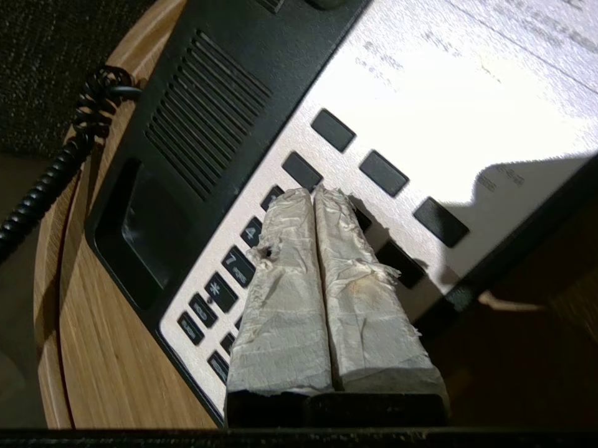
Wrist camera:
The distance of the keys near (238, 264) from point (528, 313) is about 107 millimeters.
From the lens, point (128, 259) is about 203 millimeters away.
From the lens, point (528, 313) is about 149 millimeters away.
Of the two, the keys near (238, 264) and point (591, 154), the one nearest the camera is point (591, 154).
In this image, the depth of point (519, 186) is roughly 108 millimeters.
